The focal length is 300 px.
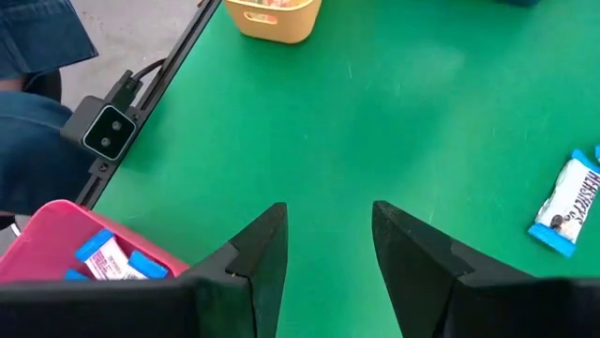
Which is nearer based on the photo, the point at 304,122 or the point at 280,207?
the point at 280,207

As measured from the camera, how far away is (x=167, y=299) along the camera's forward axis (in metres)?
0.034

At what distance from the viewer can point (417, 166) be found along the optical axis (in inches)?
11.21

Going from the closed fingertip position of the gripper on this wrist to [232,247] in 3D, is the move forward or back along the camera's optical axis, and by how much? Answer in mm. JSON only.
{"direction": "back", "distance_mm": 38}

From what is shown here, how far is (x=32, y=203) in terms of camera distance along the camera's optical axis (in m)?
0.292

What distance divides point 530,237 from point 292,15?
0.291 meters

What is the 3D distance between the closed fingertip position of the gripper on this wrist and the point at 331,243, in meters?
0.166

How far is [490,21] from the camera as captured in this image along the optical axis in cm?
33.4

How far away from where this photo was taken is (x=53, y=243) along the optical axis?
241 mm

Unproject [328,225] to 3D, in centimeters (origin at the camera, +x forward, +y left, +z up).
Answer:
(27.2, -2.7, -5.1)

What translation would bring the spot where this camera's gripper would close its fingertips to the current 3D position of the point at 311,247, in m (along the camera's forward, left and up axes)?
(0.158, -0.001, -0.051)

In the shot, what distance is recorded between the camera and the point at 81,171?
313 mm

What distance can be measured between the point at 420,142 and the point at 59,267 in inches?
13.43

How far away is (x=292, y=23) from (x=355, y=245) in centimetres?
22.1

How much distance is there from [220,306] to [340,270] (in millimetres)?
232

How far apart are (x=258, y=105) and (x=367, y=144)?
0.118 m

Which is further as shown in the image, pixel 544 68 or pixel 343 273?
pixel 544 68

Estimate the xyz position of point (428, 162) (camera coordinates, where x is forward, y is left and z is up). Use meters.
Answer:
(0.285, -0.122, 0.005)

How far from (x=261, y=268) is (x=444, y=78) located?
316 mm

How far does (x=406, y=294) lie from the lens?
0.261 feet

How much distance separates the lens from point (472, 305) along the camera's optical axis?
55 mm

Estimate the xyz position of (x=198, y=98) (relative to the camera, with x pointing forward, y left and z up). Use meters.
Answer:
(0.324, 0.107, 0.075)

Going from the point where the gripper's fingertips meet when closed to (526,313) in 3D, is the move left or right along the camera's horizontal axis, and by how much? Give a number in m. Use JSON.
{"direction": "right", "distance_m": 0.022}

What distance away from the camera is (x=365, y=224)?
0.270 m

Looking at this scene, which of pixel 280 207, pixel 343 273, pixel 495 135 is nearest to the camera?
pixel 280 207

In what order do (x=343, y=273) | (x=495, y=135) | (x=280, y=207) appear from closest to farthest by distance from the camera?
(x=280, y=207)
(x=343, y=273)
(x=495, y=135)
